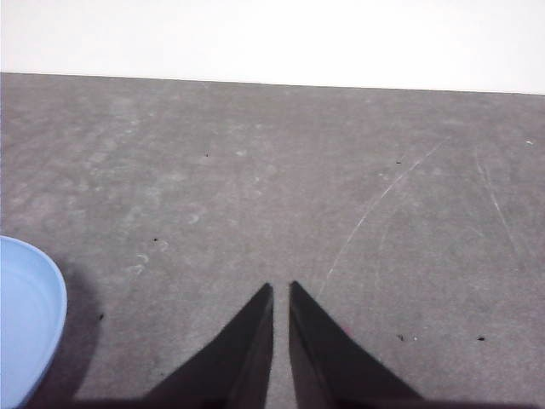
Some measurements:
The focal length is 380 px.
Query: How far off is the surface at (257,141) from the surface at (51,58)? Roughly is fine. Tell me briefly.
Result: Around 429 mm, point to point.
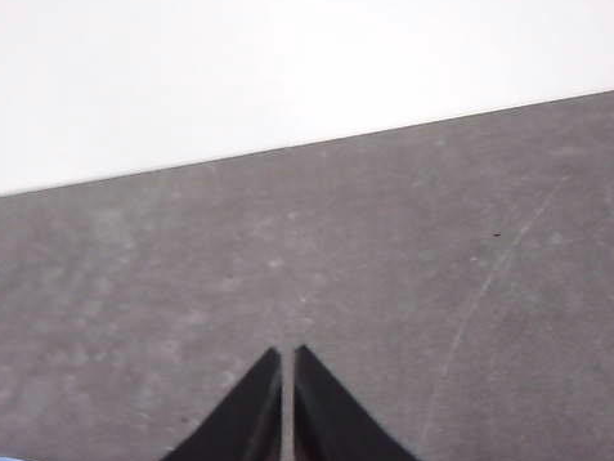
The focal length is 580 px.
Query: How far off is the surface at (434,54) from the surface at (375,52)? Roughly is fine. Tell me briefly.
Result: Around 70 mm, point to point.
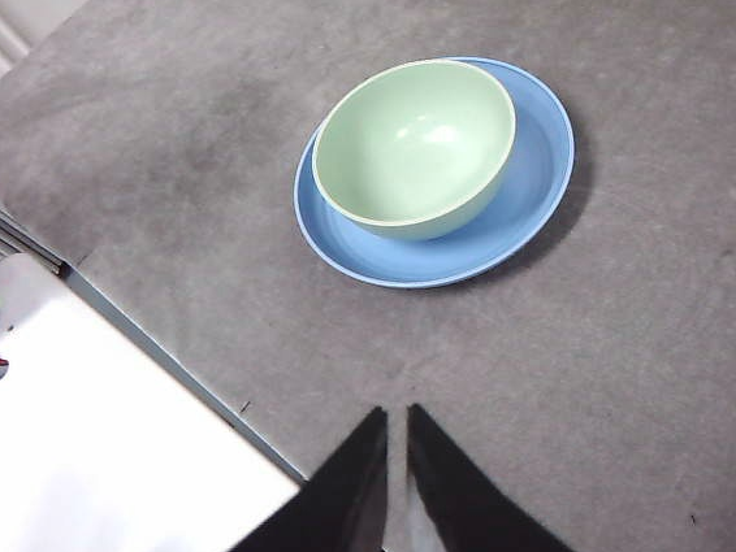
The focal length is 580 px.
Query: How far off is the surface at (554,547) from the surface at (234,186)? Roughly is fine. Tell me briefly.
Result: Around 451 mm, point to point.
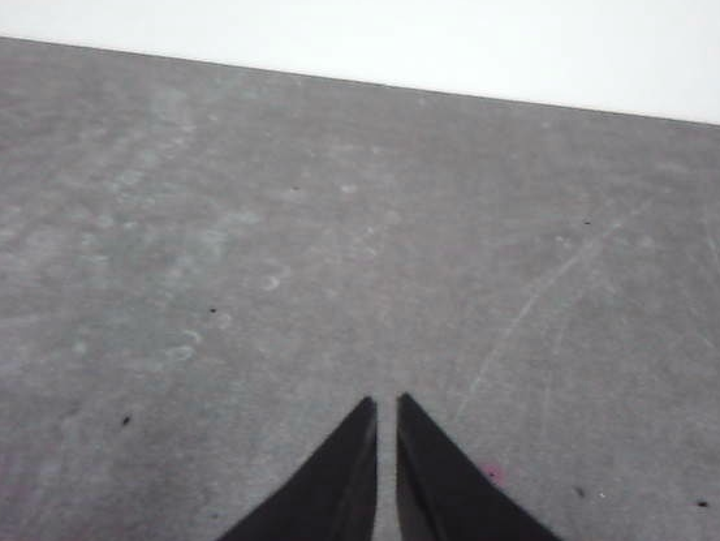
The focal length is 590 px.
Query: How far off is the surface at (431,149) from the surface at (113,24)? Roughly is fine. Tell me briefly.
Result: Around 394 mm, point to point.
